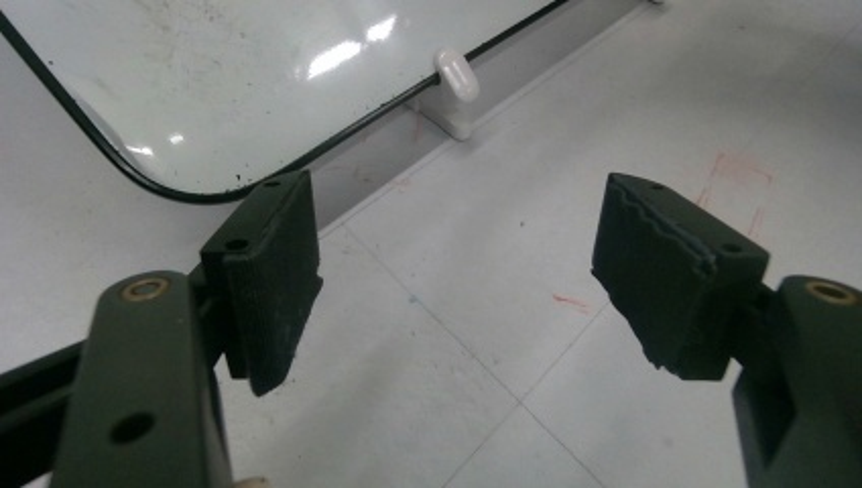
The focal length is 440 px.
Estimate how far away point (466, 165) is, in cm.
19.2
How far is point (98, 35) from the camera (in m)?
0.12
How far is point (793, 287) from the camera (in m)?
0.07
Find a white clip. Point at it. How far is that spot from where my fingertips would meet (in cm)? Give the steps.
Where the fingertips would meet: pixel (450, 224), depth ≈ 10.8 cm
White clip: pixel (444, 98), depth ≈ 18.3 cm
Ahead = object depth - fingertip depth = 18.3 - 10.8 = 7.5 cm
Right of the fingertips ≈ 0.1 cm
Down from the fingertips ≈ -5.6 cm
Distance = sqrt(ahead^2 + right^2 + down^2) = sqrt(7.5^2 + 0.1^2 + (-5.6)^2) = 9.4 cm
